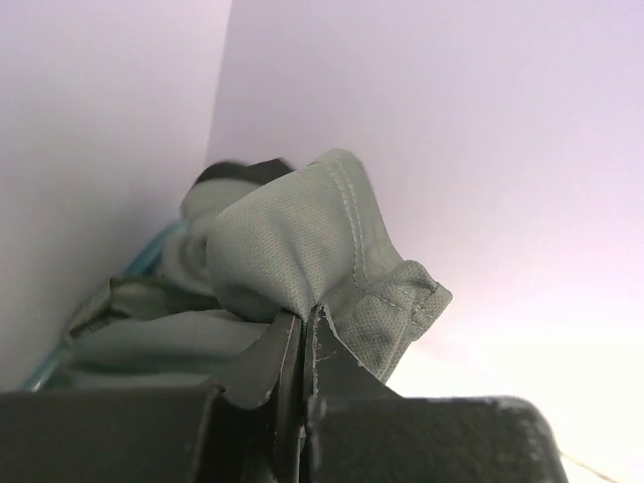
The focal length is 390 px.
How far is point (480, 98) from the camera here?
0.868ft

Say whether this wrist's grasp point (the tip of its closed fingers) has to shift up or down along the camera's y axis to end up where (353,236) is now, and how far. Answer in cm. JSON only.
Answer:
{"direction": "up", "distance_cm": 2.7}

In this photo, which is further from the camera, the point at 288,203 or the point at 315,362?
the point at 288,203

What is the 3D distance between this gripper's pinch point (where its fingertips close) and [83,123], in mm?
169

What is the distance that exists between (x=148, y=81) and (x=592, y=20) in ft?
0.869

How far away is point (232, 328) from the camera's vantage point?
5.82 inches

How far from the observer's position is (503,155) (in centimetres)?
28.9

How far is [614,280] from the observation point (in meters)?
0.333

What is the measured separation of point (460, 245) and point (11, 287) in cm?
34.6

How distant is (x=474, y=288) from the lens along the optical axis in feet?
1.327

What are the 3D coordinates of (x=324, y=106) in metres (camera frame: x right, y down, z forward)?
(-0.003, -0.111, 0.314)

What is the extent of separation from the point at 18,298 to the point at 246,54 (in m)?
0.235

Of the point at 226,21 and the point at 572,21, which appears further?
the point at 226,21

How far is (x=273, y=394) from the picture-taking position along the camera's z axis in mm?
66

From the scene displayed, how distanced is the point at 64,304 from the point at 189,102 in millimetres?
190

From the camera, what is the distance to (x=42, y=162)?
0.664 feet

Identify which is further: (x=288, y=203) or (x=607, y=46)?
(x=607, y=46)

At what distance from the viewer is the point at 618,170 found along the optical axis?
0.266 metres

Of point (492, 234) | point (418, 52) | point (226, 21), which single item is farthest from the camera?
point (492, 234)

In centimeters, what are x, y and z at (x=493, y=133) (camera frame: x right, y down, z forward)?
(11.8, -8.0, 27.9)

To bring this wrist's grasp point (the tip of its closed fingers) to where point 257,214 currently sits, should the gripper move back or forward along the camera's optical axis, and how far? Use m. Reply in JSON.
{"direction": "back", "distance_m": 0.019}

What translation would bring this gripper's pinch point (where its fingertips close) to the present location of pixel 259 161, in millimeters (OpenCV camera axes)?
(-60, -106, 237)

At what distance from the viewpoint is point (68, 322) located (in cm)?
33.1

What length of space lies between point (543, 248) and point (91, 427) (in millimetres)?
367

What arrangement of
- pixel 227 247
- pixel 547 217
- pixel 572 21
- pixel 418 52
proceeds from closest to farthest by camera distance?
pixel 227 247 → pixel 572 21 → pixel 418 52 → pixel 547 217

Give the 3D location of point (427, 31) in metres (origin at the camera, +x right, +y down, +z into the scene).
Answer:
(0.063, -0.135, 0.247)

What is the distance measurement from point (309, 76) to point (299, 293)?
0.229 metres
